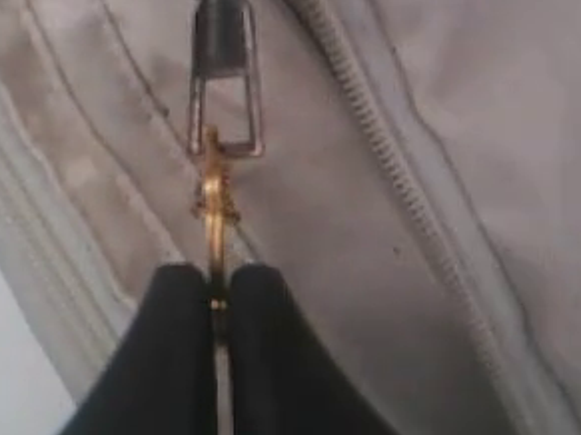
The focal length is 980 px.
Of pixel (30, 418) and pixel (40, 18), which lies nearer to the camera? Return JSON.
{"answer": "pixel (40, 18)"}
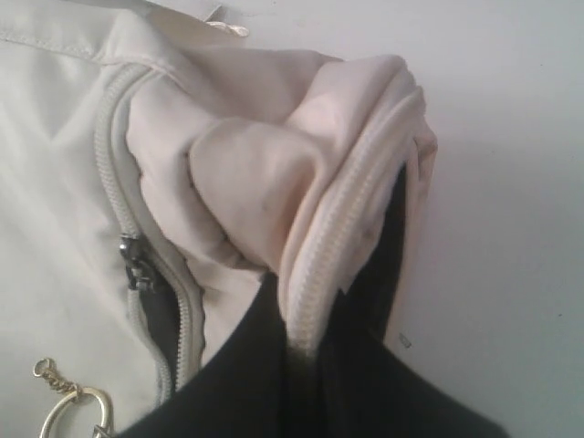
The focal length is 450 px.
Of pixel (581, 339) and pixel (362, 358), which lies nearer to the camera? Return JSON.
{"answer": "pixel (362, 358)"}
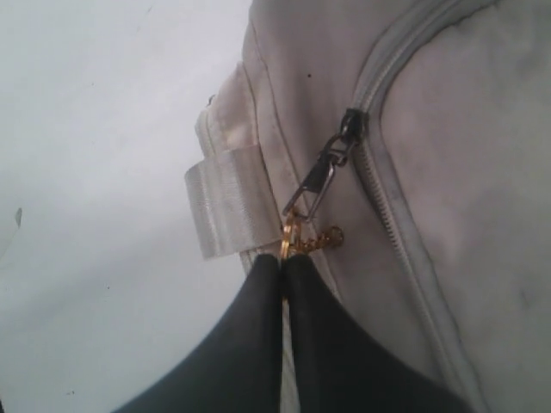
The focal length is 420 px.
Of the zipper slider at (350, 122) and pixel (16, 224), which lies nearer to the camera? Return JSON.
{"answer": "zipper slider at (350, 122)"}
